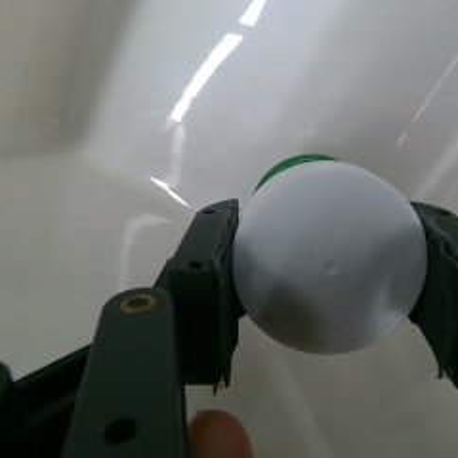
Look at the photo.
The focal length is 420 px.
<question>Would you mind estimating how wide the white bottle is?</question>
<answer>0.041 metres</answer>
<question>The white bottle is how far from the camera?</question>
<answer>0.087 metres</answer>
